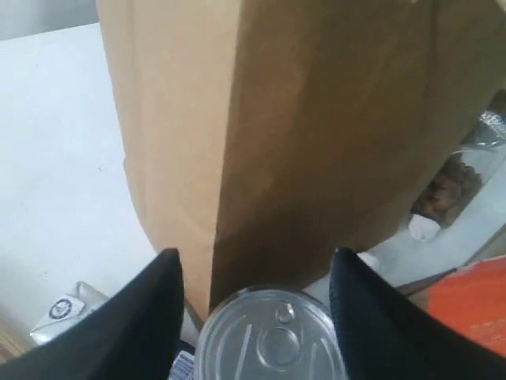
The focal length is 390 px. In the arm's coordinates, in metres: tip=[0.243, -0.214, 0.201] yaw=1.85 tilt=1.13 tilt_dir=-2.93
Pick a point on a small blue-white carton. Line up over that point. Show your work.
Small blue-white carton: pixel (67, 304)
Where the gripper would land: (230, 361)
Offset right in the picture ~ -0.099 m
Offset up in the picture ~ 0.055 m
Picture right, in the arm's axes = (cos(yaw), sin(yaw)) = (cos(1.85), sin(1.85)) = (-0.276, 0.961)
Picture up, in the arm's axes = (-sin(yaw), cos(yaw)) = (-0.961, -0.276)
Move = offset right * picture right + offset up * picture up = -0.099 * (-0.276, 0.961) + 0.055 * (-0.961, -0.276) = (-0.026, -0.110) m
Target = tip + move = (0.243, -0.214) + (-0.026, -0.110) = (0.217, -0.324) m
Length of the move = sqrt((-0.026)**2 + (-0.110)**2) = 0.113 m
Lined up before the move (within 0.02 m)? 0.113 >= 0.02, so no
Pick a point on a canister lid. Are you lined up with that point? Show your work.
Canister lid: pixel (273, 336)
Where the gripper would land: (230, 361)
Offset right in the picture ~ 0.020 m
Offset up in the picture ~ 0.013 m
Picture right, in the arm's axes = (cos(yaw), sin(yaw)) = (cos(1.85), sin(1.85)) = (-0.276, 0.961)
Picture up, in the arm's axes = (-sin(yaw), cos(yaw)) = (-0.961, -0.276)
Move = offset right * picture right + offset up * picture up = 0.020 * (-0.276, 0.961) + 0.013 * (-0.961, -0.276) = (-0.018, 0.016) m
Target = tip + move = (0.243, -0.214) + (-0.018, 0.016) = (0.225, -0.198) m
Length of the move = sqrt((-0.018)**2 + 0.016**2) = 0.024 m
Lined up (within 0.02 m)? 0.024 >= 0.02, so no
